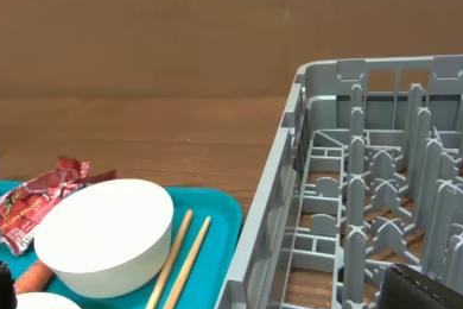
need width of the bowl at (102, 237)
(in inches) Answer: 4.4 inches, roughly.
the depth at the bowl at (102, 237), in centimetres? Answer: Roughly 32.9 centimetres from the viewpoint.
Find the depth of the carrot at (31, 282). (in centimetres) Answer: Estimated at 31.9 centimetres.
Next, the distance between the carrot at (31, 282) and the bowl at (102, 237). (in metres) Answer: Close to 0.068 metres.
